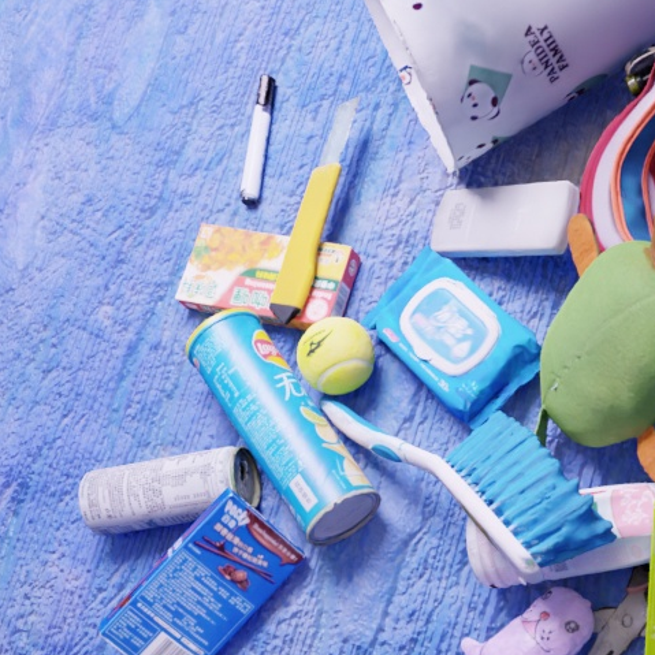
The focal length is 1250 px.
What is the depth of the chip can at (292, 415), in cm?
105.1
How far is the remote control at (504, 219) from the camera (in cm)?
103.6
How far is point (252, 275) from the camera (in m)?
1.105
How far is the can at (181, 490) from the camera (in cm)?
107.1
